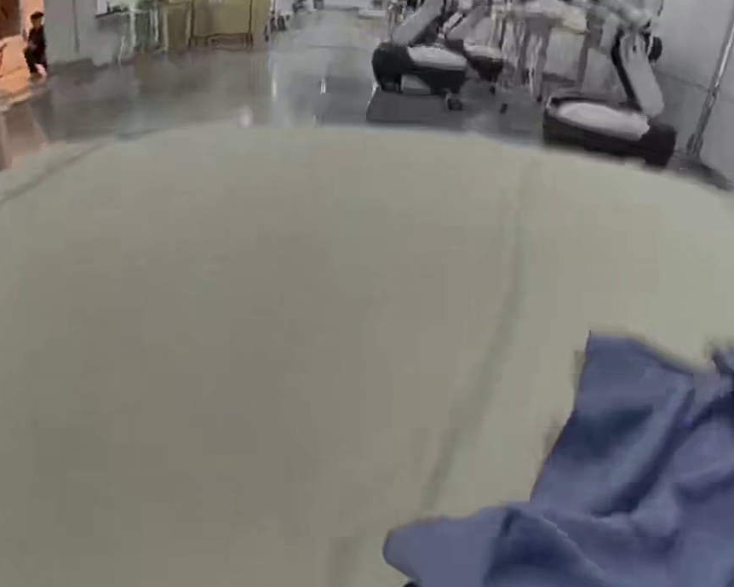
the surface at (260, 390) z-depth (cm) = 33.0
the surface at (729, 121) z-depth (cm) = 251.2
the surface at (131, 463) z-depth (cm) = 27.5
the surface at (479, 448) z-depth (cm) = 28.9
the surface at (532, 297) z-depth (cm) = 44.0
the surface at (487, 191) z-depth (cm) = 66.8
